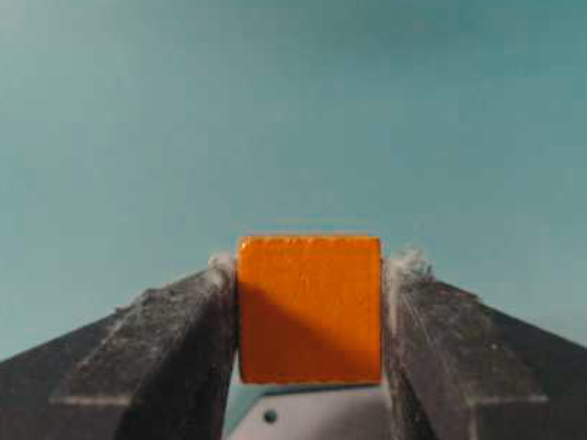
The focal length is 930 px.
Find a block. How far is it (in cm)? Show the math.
Location: (309, 308)
Endpoints: (309, 235), (309, 385)
Size in pixels = 385 - 235 = 150 px
Physical size ~ 2.5 cm
Depth = focal length * physical size / size in pixels = 930 * 2.5 / 150 = 15.5 cm
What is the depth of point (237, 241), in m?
0.33
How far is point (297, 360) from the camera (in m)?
0.15
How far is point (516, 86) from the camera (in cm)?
31.8
